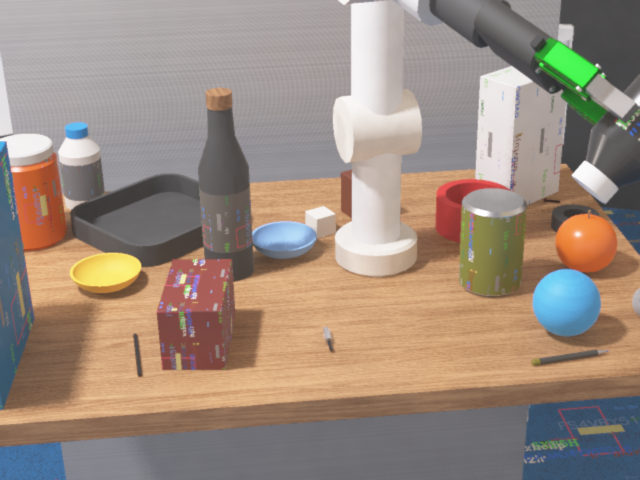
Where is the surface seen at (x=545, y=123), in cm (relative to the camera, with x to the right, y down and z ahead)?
(30.2, -15.6, 146.7)

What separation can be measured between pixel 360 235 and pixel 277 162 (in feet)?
1.342

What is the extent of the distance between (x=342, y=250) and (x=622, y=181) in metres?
0.620

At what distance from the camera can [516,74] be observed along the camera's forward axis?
1444 millimetres

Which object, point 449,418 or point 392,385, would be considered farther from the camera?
point 449,418

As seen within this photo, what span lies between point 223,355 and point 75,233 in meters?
0.387

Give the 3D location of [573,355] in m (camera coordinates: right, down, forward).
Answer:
(0.267, 0.122, 1.154)

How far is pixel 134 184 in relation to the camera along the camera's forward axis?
4.982 ft

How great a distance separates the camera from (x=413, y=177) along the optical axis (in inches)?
62.85

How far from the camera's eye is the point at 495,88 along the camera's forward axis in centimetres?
142.7

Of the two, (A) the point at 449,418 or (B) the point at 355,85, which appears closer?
(B) the point at 355,85

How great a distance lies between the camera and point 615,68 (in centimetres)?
344.3

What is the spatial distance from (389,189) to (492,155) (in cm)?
23.1

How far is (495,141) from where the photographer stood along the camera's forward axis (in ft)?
4.777

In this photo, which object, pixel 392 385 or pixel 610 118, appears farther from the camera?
pixel 392 385

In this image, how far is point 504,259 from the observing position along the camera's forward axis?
4.113 ft

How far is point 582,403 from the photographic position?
2662 mm
